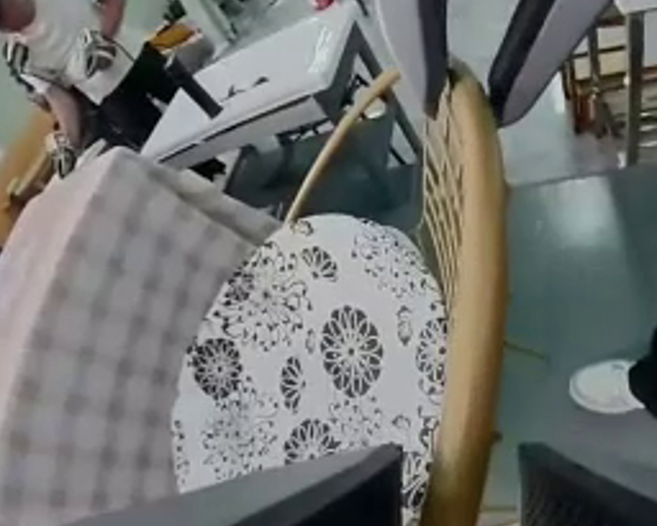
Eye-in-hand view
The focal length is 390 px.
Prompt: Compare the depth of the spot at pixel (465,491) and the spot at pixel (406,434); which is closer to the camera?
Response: the spot at pixel (465,491)

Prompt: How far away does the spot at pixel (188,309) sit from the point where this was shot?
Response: about 741 mm

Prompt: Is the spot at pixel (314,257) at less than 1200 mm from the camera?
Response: yes

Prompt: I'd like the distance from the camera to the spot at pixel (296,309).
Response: about 500 mm

